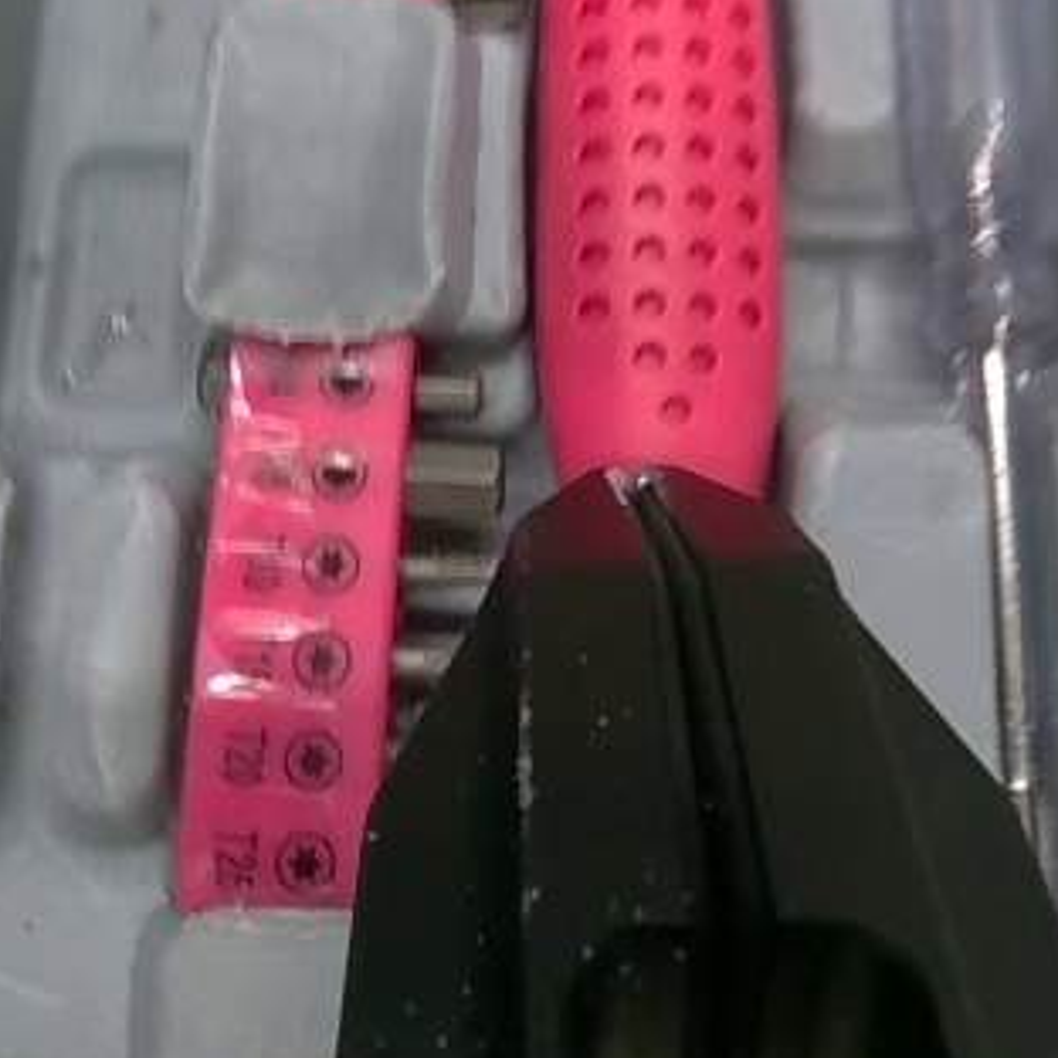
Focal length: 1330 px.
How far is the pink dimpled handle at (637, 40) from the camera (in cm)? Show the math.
Real span: about 2.0 cm
Opposite edges: (540, 40), (771, 40)
Span in the image = 771 - 540 = 231 px
Distance = focal length * real span / span in the image = 1330 * 2.0 / 231 = 11.5 cm
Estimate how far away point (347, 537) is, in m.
0.107
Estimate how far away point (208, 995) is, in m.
0.098
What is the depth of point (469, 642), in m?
0.080
